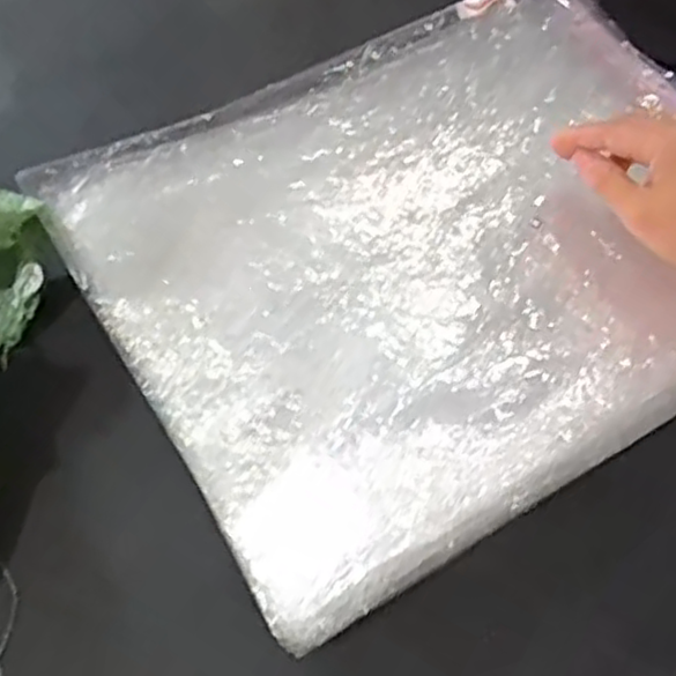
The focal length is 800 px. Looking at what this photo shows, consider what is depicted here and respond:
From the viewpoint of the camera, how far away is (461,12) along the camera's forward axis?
547 millimetres

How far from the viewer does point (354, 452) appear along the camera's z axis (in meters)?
0.398

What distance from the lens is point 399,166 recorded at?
515 mm

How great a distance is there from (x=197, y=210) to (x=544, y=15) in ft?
0.903

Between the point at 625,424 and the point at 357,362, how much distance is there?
0.144 metres

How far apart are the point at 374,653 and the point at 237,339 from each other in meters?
0.179

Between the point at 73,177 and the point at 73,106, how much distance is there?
0.144 m

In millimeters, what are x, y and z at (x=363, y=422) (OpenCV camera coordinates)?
(14, 42, 407)

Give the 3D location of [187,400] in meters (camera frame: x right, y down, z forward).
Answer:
(-0.074, 0.031, 0.424)

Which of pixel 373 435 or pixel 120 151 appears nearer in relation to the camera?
pixel 373 435

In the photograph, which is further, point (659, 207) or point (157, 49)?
point (157, 49)

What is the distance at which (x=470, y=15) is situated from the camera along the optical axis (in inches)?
21.48

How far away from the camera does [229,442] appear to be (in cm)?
40.8

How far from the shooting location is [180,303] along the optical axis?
1.521ft

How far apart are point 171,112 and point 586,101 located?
0.291 meters

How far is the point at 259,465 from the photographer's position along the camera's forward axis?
0.401 metres

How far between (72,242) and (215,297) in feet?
0.282

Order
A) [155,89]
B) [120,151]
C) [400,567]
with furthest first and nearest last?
[155,89] → [120,151] → [400,567]

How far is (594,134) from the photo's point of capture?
427 millimetres

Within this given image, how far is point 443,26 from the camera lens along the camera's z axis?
53.9 centimetres

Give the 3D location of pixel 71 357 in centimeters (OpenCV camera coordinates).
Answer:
(-14.6, 1.1, 47.7)

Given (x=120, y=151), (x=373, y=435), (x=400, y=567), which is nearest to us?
(x=400, y=567)

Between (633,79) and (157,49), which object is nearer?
(633,79)
